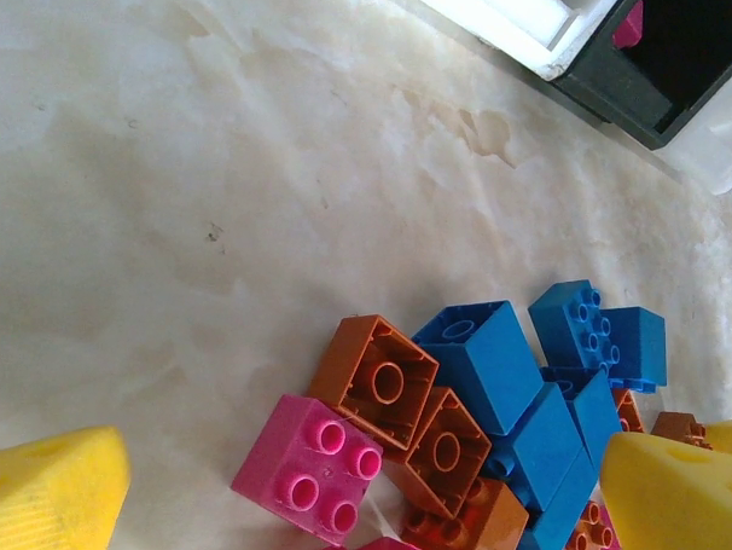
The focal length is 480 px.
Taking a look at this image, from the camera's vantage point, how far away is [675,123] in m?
0.293

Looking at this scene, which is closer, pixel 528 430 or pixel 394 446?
pixel 394 446

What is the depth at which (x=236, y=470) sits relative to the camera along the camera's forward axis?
138 mm

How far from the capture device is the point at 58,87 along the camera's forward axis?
12.3cm

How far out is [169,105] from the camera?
0.141m

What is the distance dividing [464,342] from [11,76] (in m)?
0.155

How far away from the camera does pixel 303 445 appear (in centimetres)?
13.1

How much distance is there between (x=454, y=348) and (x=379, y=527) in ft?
0.227

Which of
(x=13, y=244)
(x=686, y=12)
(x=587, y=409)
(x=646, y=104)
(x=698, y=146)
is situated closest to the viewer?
(x=13, y=244)

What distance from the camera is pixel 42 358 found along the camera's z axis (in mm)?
113

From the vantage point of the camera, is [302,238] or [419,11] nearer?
[302,238]

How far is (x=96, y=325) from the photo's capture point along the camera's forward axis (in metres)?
0.121

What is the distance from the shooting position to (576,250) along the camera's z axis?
0.917 ft

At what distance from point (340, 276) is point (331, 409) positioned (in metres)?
0.051

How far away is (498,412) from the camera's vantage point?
0.547ft

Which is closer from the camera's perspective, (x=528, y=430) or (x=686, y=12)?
(x=528, y=430)

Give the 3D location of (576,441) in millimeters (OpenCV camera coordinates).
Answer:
(87, 69, 195)

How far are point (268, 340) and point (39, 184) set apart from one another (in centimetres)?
7.5

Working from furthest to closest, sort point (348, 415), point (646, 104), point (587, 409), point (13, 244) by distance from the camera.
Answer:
1. point (646, 104)
2. point (587, 409)
3. point (348, 415)
4. point (13, 244)

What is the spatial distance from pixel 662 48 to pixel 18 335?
370 mm

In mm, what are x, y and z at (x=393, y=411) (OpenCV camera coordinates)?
(9, 45, 157)

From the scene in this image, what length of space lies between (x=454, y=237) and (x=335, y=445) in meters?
0.114

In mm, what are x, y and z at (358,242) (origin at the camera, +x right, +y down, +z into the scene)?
(-3, -12, 179)
